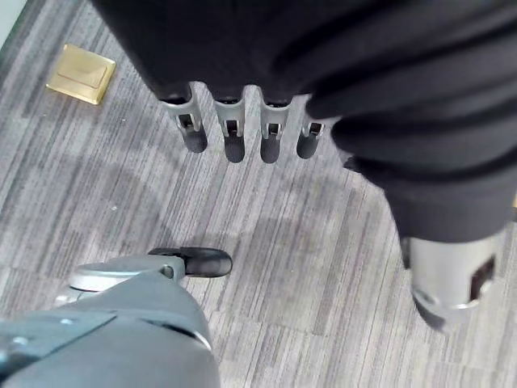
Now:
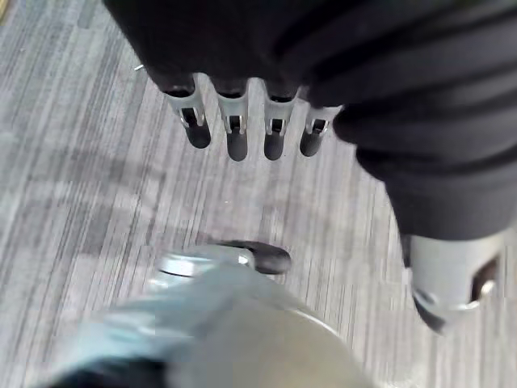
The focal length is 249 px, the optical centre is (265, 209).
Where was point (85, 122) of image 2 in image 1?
[172, 187]
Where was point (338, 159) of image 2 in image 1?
hidden
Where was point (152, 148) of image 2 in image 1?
[229, 213]
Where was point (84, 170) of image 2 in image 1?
[169, 233]
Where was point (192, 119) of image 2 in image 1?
on the gripper
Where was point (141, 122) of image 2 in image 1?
[221, 188]
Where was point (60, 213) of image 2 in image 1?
hidden
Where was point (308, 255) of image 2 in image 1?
[363, 324]
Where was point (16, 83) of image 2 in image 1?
[112, 146]
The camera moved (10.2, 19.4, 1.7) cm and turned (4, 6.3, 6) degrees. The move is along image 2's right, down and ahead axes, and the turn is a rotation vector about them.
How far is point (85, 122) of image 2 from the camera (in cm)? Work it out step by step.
Same point in image 1: (172, 187)
Lens distortion: small
Corrected for the turn = (172, 187) rotated by (-4, -6.3, -6) degrees = (139, 216)
Parallax in y = 216 - 122 = 94 px
Pixels from centre = 216 - 209 = 7 px
Depth = (focal length × move down - pixels from centre × move ahead) / parallax = (249 × 19.4 - 7 × 1.7) / 94 = (4830.6 - 11.9) / 94 = 4818.7 / 94 = 51.3 cm
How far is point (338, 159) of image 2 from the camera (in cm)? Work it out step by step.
Same point in image 1: hidden, so can't triangulate
Depth ≈ 66.8 cm
